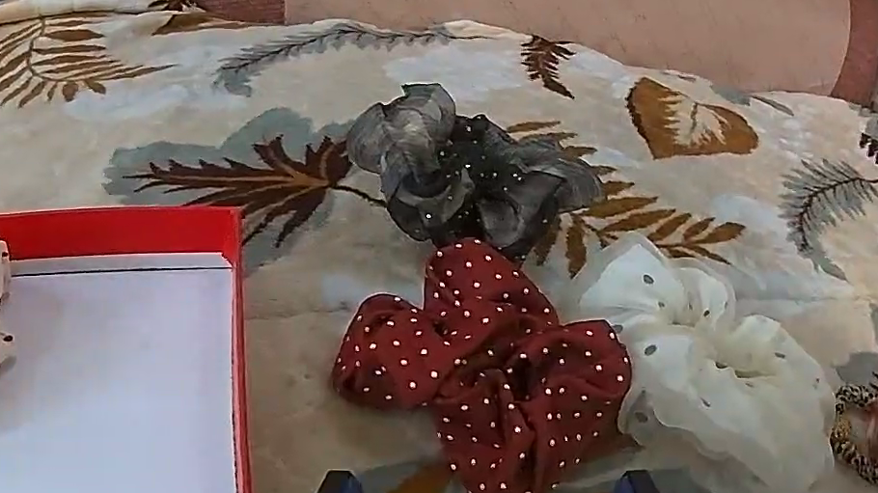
### Suppose the image is cut in two down the middle and only the right piece is saved. Is the part of the red box seen at x=240, y=362 in the saved piece?
no

### In pixel coordinates with the origin at the top-left and y increasing downward, which has the larger y value: the gray scrunchie seen at x=467, y=174 or the red dotted scrunchie seen at x=496, y=371?
the red dotted scrunchie

### If I push the red box seen at x=240, y=362 from its left side, will it move toward the centre or away from the centre of the photo?
toward the centre

